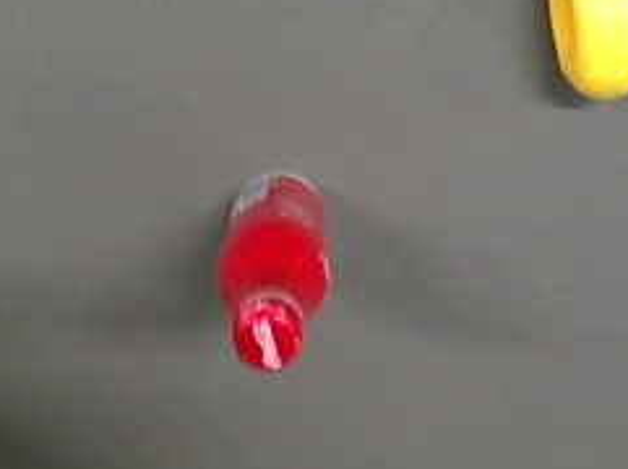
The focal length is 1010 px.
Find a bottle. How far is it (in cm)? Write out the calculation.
Location: (272, 267)
Edges: (220, 273), (327, 273)
Size in pixels = 327 − 220 = 107 px
Physical size ≈ 4.8 cm
Distance = focal length × physical size ÷ size in pixels = 1010 × 4.8 ÷ 107 = 45.3 cm
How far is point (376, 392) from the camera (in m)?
0.604
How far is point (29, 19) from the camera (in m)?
0.531
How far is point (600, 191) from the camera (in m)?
0.564
